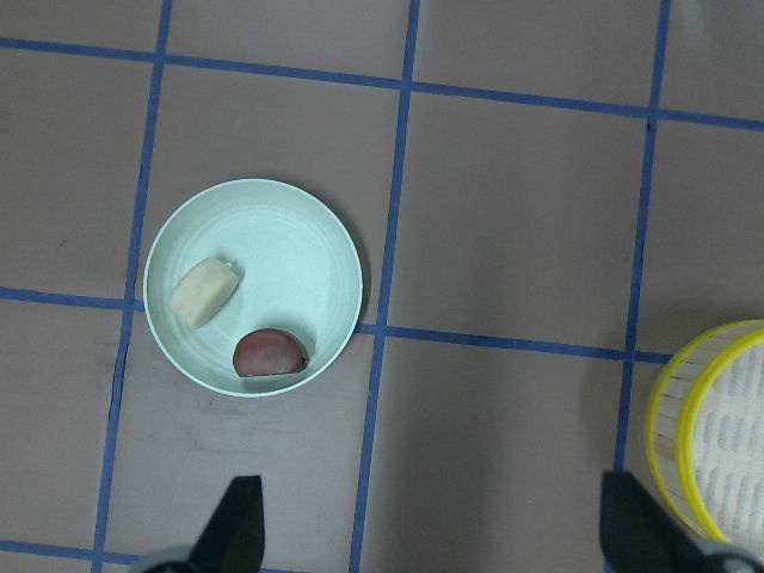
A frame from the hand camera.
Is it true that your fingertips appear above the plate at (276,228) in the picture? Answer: no
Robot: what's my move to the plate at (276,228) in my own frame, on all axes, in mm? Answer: left by 118, up by 75, forward by 384
